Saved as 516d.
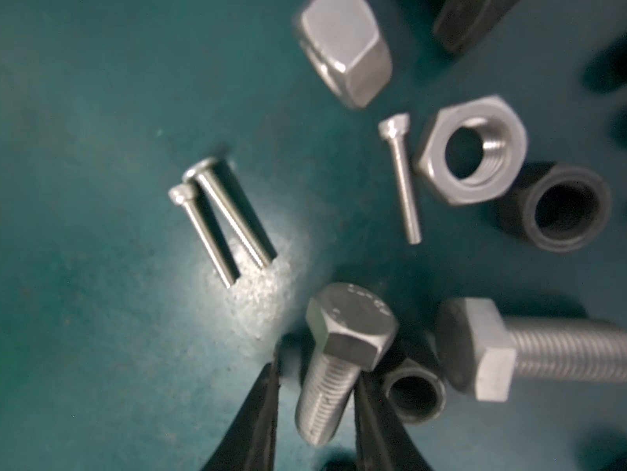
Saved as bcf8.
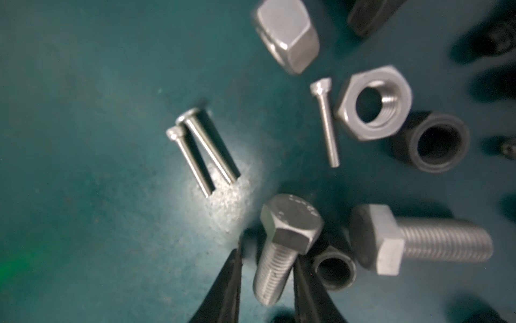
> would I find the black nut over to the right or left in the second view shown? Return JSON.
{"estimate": "right"}
